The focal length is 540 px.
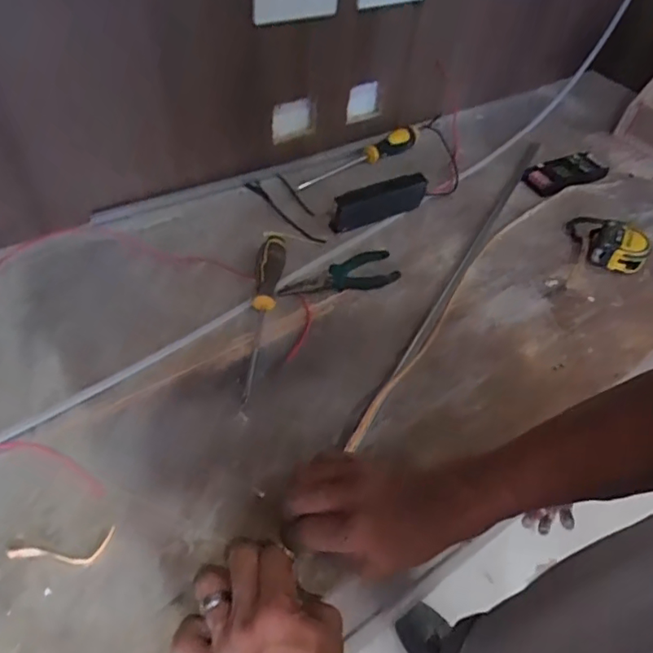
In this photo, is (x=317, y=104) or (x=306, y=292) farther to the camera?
(x=317, y=104)

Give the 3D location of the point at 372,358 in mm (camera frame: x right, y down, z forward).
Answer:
(53, 37, 615)

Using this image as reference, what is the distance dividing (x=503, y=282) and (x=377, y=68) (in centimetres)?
42.0

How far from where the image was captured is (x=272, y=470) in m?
0.496

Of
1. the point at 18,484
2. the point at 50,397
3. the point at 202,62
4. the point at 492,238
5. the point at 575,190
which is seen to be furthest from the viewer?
the point at 575,190

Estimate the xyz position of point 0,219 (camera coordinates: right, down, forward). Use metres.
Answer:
(-0.378, -0.124, 0.621)

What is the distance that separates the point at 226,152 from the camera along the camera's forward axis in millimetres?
750

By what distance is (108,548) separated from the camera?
43.9 centimetres

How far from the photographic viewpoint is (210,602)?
385 millimetres

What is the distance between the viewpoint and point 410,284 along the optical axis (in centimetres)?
67.0

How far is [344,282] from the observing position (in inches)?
25.84

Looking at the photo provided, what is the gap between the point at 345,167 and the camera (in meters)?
0.831

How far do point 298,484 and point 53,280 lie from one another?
0.390 metres

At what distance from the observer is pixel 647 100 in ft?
2.999

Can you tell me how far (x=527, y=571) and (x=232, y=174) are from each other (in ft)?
3.861

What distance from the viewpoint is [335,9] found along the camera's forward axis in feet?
2.230

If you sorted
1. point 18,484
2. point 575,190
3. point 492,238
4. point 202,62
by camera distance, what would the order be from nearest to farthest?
point 18,484 < point 202,62 < point 492,238 < point 575,190

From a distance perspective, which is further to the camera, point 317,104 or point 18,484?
point 317,104

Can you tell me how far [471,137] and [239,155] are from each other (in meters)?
0.525

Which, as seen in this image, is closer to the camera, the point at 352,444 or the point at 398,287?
the point at 352,444

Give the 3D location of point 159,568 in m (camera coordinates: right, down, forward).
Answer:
(-0.135, 0.196, 0.434)

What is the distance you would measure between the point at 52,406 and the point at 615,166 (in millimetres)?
938

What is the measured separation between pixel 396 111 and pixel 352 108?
0.233m
